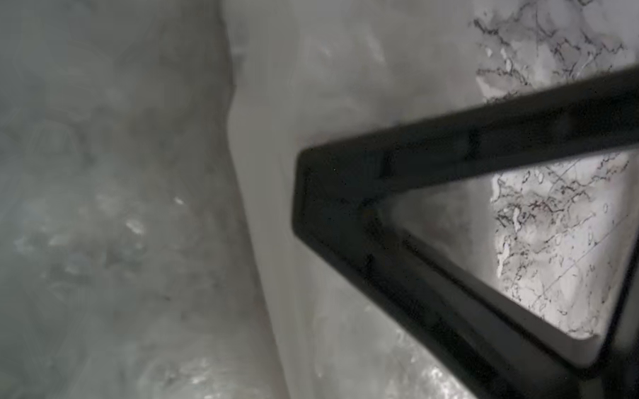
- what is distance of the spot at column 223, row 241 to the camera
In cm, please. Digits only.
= 13.1
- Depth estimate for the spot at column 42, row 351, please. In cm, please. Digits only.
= 11.0
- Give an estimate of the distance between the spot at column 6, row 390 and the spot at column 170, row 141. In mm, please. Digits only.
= 60
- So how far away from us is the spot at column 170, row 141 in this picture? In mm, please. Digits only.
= 125
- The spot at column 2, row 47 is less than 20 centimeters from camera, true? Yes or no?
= Yes.
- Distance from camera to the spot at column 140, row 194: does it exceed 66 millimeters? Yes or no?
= Yes.
